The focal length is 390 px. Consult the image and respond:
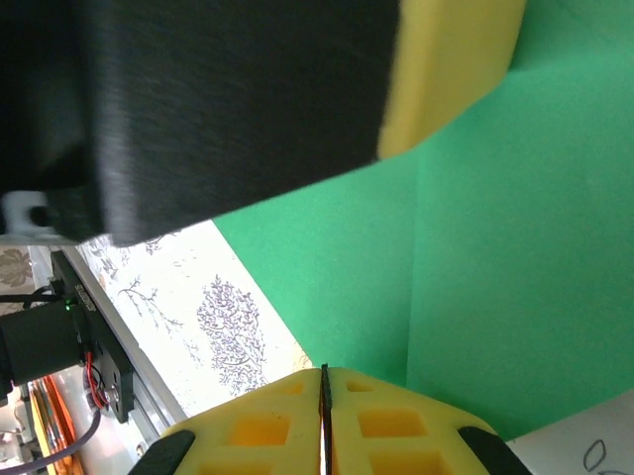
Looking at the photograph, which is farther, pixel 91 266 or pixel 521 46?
pixel 91 266

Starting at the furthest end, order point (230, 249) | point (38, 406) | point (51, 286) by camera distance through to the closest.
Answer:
point (38, 406)
point (51, 286)
point (230, 249)

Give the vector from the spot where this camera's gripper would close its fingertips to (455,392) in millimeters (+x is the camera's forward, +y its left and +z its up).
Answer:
(1, -32, -3)

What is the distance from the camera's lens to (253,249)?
14.2 centimetres

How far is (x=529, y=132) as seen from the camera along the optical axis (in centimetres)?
7.1

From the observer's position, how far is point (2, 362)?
0.309 meters

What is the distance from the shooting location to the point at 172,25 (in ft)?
0.120

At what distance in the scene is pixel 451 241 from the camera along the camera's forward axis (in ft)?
0.291

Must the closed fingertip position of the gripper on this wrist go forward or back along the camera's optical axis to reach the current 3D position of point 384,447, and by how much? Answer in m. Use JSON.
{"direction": "back", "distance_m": 0.035}

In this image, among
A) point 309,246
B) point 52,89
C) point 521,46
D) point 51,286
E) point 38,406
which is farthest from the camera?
point 38,406

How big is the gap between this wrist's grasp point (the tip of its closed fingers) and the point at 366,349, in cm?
2.4

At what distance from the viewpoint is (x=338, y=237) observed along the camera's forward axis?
11.3cm

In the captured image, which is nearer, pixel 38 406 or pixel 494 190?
pixel 494 190

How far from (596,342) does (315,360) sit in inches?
3.22

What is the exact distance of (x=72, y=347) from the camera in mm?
339

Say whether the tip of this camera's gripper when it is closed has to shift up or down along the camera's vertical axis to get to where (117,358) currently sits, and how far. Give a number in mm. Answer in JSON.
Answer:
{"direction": "down", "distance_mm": 60}

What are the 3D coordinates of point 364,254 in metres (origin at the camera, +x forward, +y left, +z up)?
(0.108, -0.012, -0.005)

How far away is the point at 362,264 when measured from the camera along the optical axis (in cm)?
10.9

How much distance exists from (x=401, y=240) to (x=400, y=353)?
31mm

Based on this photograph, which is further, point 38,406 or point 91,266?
point 38,406

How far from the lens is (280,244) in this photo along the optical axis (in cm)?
13.1

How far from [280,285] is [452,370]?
64mm

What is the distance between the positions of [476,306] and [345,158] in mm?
57

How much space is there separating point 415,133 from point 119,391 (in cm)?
33.7

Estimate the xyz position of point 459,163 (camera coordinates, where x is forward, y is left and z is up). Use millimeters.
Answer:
(82, -30, 16)

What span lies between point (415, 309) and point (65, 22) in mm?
88

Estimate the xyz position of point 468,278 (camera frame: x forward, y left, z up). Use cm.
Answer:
(8.7, -3.4, -0.9)
